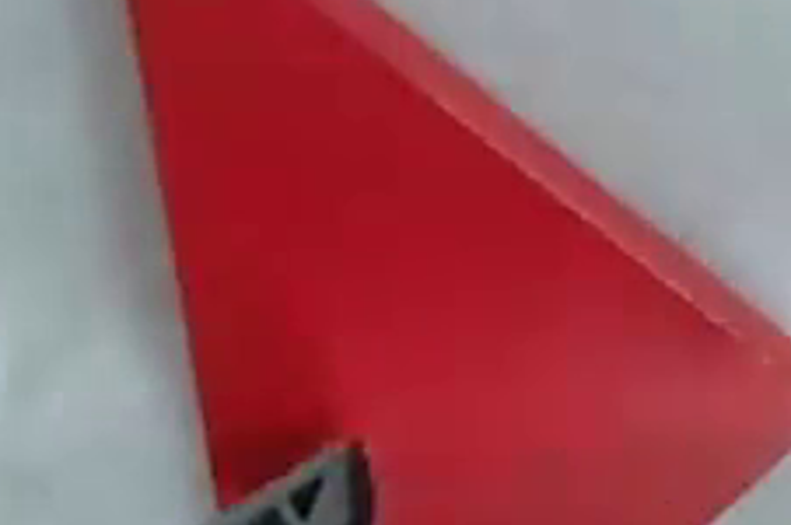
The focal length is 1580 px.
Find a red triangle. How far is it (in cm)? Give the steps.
Position in the image: (411, 285)
Edge pixels: (194, 350), (672, 245)
Size in the image = √((672 − 194)² + (350 − 245)²) = 489 px
True size ≈ 3.8 cm
Depth = focal length × true size ÷ size in the image = 1580 × 3.8 ÷ 489 = 12.3 cm
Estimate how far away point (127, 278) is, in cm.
12.6
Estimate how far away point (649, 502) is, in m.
0.12
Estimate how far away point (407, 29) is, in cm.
11.7
